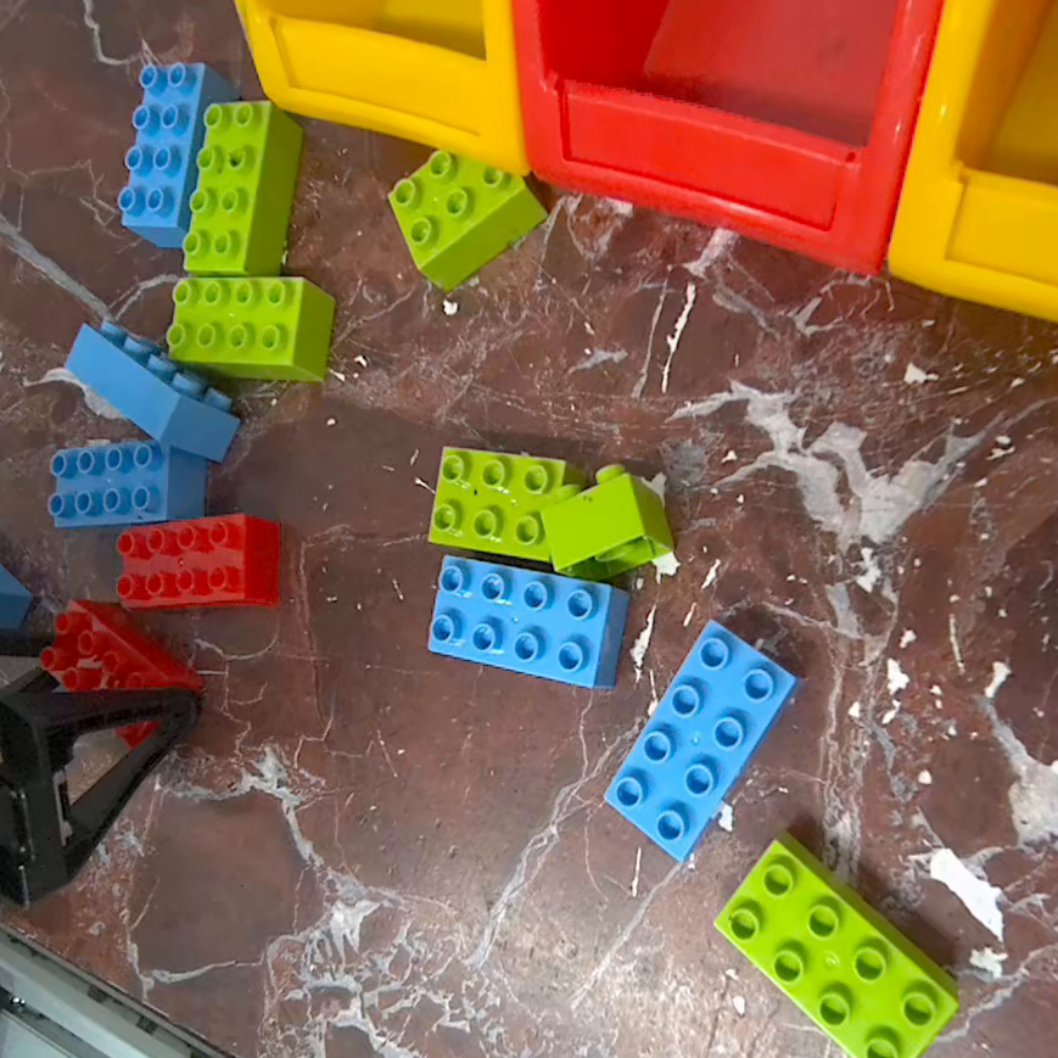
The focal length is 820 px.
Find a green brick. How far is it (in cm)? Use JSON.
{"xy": [838, 958], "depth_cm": 23.4}
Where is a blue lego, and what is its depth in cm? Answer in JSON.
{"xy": [723, 699], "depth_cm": 25.0}
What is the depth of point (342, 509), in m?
0.33
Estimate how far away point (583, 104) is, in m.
0.25
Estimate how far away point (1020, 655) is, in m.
0.24
